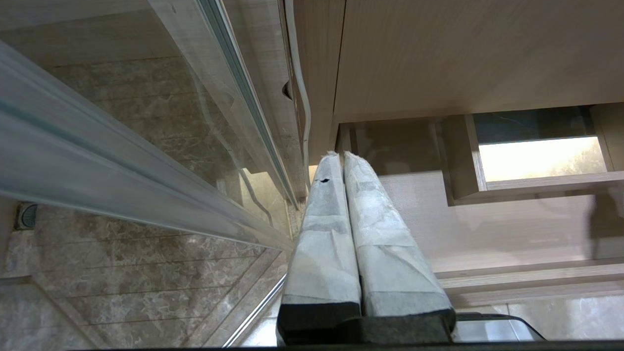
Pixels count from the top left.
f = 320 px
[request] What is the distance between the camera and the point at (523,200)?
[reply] Around 0.740 metres.
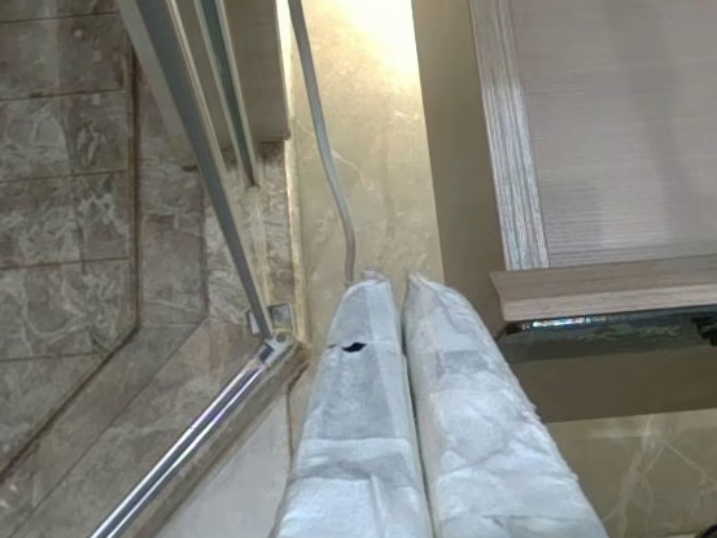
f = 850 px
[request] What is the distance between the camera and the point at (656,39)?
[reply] Around 0.486 metres.
